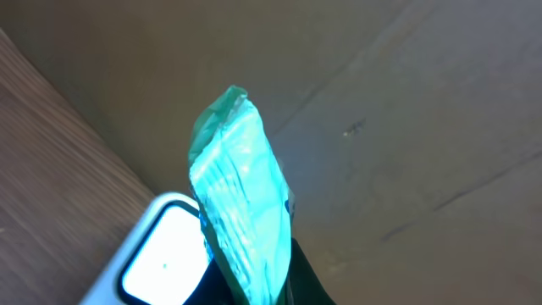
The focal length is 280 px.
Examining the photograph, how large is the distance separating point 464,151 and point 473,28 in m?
0.09

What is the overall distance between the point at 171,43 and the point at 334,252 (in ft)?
0.88

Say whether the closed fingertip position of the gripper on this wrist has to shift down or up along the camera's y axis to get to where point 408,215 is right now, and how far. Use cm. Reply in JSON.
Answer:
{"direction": "down", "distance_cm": 2.2}

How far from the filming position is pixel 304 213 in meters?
0.28

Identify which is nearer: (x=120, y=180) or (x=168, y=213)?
(x=168, y=213)

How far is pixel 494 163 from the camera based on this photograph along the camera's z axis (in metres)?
0.20

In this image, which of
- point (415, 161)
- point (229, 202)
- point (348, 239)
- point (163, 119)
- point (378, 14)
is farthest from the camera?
point (163, 119)

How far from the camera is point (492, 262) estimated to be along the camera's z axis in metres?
0.23

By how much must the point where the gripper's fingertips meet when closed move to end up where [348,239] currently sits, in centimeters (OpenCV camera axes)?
(7.9, 5.2, 17.5)

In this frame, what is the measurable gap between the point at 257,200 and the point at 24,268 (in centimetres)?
24.9

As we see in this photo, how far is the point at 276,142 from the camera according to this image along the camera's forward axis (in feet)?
0.87

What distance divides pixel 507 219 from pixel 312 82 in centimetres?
18.7

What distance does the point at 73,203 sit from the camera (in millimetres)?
269

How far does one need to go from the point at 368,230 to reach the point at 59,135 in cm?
34.5

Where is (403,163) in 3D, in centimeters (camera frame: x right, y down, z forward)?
(11.2, 1.0, 22.8)

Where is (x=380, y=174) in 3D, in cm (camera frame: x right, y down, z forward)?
(9.7, 2.0, 23.8)

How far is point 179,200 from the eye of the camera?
239 millimetres

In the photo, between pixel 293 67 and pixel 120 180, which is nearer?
pixel 293 67

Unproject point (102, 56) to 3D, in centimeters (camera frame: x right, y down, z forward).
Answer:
(-19.3, -11.0, 31.6)

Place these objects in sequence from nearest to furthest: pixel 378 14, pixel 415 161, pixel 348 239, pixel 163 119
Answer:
pixel 378 14 → pixel 415 161 → pixel 348 239 → pixel 163 119

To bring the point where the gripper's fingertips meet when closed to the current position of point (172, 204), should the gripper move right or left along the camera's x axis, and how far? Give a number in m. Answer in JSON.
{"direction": "left", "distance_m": 0.082}

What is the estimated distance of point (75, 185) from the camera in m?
0.28

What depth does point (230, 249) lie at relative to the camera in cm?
6.7

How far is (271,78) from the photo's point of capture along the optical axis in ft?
0.81

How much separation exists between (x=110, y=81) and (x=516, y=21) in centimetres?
37.6

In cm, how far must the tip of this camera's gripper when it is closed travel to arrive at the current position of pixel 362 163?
16.9

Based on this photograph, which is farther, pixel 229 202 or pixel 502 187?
pixel 502 187
